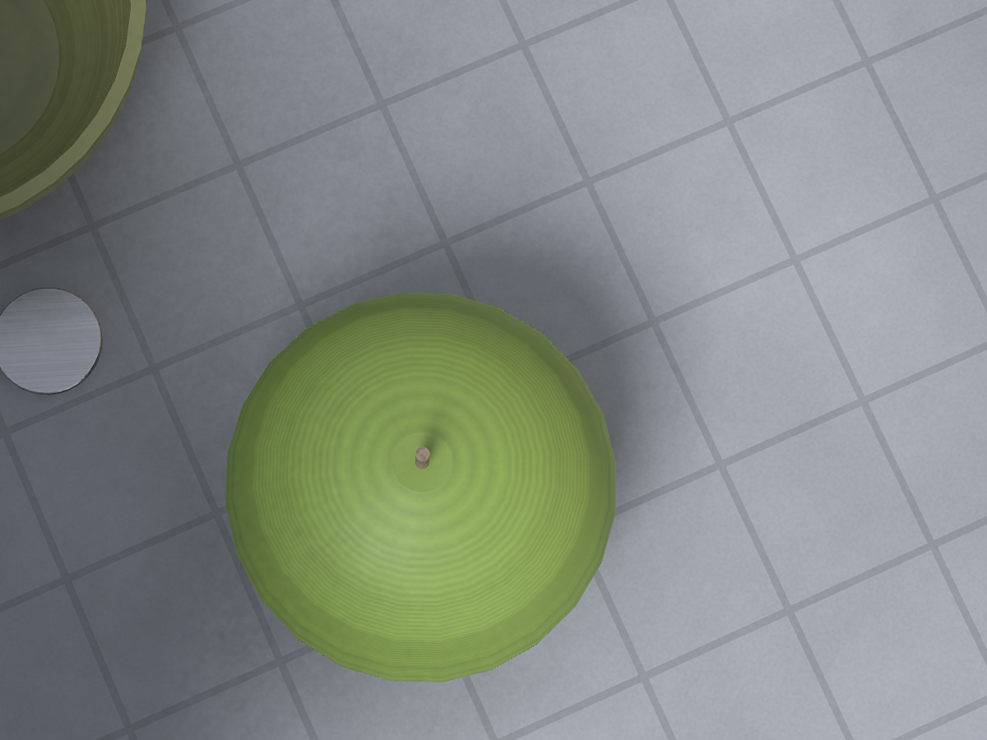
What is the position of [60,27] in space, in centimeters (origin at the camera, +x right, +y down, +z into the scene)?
(-9.2, -7.3, 48.4)

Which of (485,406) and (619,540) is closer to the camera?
(485,406)

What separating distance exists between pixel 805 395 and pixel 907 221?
44mm

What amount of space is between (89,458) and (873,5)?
0.195 meters

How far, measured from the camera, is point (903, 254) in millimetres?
487

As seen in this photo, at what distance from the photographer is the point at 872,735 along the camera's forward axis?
1.538 ft

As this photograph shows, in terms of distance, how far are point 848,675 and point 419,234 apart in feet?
0.422

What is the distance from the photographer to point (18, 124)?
48.1 cm

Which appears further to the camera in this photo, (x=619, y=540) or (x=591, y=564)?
(x=619, y=540)

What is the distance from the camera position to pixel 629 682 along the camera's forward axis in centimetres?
46.9

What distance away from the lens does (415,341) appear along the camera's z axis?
16.36 inches

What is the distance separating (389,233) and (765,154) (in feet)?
0.271

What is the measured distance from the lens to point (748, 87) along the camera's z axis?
492mm

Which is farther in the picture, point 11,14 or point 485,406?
point 11,14

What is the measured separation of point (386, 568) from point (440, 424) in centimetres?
2.7

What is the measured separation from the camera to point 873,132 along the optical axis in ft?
1.613

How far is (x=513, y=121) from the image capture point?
1.605 feet

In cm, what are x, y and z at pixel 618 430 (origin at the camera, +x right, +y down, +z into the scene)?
(2.6, 1.3, 47.8)

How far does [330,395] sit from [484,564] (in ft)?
0.136

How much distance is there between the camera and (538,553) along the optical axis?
0.412 metres

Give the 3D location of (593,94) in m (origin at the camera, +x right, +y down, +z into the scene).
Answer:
(0.022, -0.059, 0.491)
